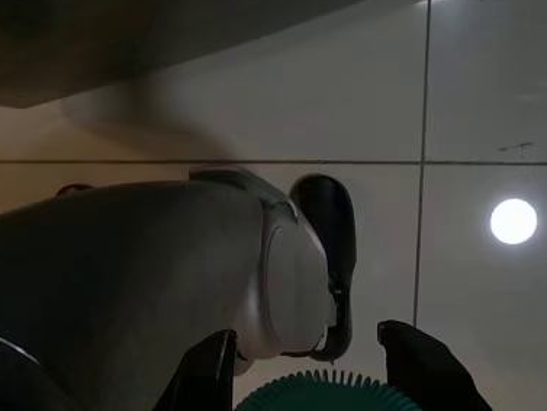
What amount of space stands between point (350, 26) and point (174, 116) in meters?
0.199

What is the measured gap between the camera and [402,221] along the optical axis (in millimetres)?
586

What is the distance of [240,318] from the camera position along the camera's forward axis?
0.835ft

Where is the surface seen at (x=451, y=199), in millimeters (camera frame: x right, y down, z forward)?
(173, -5, 576)

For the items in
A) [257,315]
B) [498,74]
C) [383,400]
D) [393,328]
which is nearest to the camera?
[383,400]

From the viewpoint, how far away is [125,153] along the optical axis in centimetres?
63.8

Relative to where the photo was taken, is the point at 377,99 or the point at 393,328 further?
the point at 377,99

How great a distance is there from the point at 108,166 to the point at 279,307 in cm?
41.3

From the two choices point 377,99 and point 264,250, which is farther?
point 377,99

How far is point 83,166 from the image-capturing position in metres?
0.651

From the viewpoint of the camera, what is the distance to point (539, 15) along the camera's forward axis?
54.6cm

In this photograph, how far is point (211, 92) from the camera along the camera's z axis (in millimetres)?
611

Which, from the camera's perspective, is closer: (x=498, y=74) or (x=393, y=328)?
(x=393, y=328)

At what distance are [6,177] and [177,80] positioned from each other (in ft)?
0.777

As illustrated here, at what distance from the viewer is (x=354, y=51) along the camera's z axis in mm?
581

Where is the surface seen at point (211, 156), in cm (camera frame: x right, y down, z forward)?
(-6.5, -5.1, 61.9)

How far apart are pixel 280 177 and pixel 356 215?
86 mm

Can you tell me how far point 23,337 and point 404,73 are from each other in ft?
1.696

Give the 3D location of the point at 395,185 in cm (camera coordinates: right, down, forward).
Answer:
(12.0, -1.9, 58.4)

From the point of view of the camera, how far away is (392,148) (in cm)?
58.3

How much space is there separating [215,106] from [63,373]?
0.516 meters

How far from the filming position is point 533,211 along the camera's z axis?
56.4 cm

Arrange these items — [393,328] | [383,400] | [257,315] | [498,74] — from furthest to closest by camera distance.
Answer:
[498,74]
[257,315]
[393,328]
[383,400]
